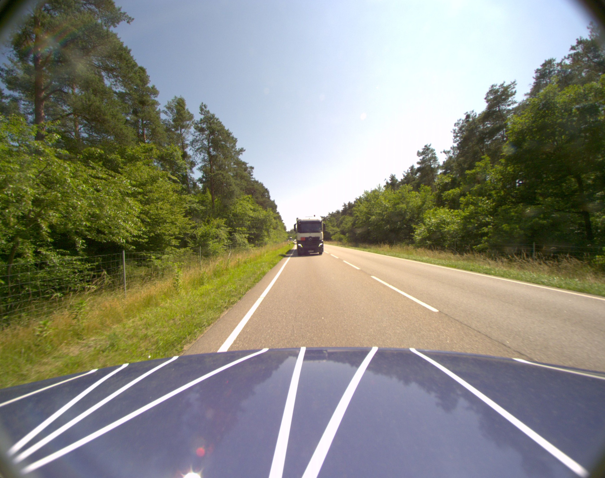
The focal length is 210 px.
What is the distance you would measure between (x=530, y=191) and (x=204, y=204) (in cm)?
3541

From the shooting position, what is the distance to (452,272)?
9.46 metres

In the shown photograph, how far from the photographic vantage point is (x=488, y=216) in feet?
53.1

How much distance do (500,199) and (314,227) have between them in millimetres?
16477

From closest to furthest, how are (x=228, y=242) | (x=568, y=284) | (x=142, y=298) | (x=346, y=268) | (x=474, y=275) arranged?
1. (x=142, y=298)
2. (x=568, y=284)
3. (x=474, y=275)
4. (x=346, y=268)
5. (x=228, y=242)

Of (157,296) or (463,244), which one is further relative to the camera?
(463,244)

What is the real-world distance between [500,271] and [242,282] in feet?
37.1

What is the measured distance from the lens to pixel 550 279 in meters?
7.49

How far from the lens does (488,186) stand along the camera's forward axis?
16.6m

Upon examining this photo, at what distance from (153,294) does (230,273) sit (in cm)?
481

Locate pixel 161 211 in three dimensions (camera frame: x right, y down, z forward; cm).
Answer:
(-748, -158, 1121)

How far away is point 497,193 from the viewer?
57.9 feet

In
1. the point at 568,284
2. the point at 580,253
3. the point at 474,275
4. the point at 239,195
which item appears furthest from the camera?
the point at 239,195

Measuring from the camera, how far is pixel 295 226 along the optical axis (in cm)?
1991

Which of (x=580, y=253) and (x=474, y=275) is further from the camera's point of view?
(x=580, y=253)

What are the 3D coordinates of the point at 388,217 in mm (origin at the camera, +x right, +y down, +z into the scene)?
(12778, -3624, 31830)

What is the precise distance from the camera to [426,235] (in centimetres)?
2025

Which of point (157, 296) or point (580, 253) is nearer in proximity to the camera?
point (157, 296)

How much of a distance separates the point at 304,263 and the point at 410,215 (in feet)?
74.0

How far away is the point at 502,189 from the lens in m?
18.1

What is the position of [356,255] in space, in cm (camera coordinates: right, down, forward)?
(480, 127, 1949)

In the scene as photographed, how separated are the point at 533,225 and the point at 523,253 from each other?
1649 mm

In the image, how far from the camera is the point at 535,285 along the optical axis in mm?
6425
